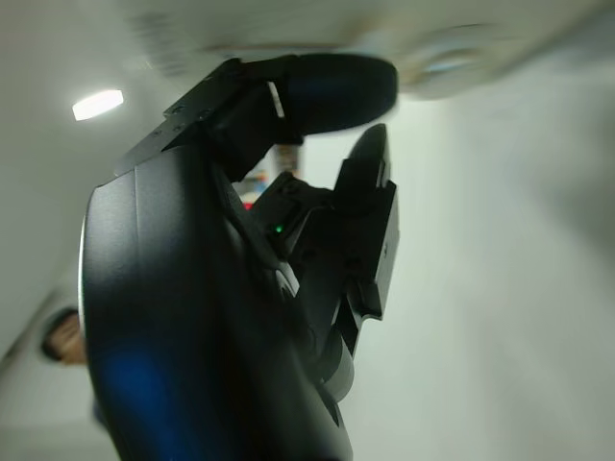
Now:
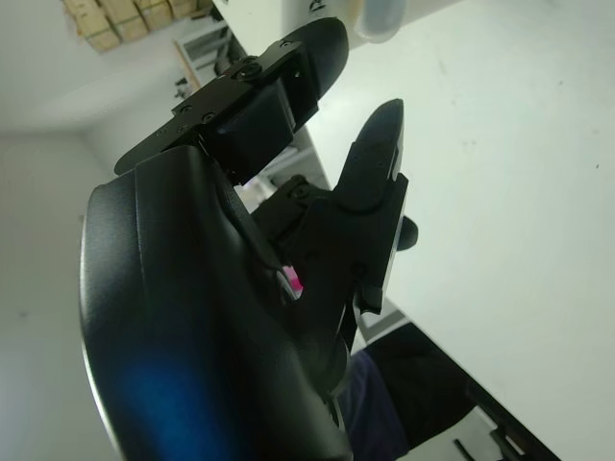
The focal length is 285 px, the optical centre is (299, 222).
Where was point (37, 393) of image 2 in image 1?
out of view
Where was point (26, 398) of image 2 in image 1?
out of view
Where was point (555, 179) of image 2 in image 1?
[403, 326]
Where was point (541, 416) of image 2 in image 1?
out of view
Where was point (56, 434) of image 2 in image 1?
out of view
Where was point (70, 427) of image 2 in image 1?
out of view
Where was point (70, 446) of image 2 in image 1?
out of view
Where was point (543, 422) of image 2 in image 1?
out of view
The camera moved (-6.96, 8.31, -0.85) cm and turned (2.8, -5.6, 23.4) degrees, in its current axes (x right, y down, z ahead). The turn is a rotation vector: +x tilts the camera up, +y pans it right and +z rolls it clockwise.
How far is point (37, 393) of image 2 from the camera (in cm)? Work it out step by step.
Match in image 1: out of view, so can't triangulate
Depth ≈ 226.5 cm
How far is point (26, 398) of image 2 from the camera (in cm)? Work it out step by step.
Match in image 1: out of view, so can't triangulate
Depth ≈ 219.1 cm
